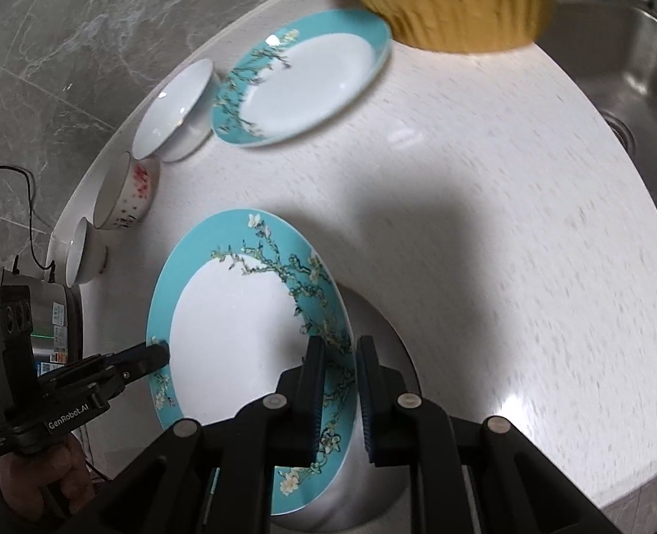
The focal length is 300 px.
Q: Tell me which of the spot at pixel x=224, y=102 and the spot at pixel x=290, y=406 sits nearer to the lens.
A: spot at pixel x=290, y=406
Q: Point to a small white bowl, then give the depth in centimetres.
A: x=86, y=250, 34.4 cm
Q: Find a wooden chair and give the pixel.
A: not in view
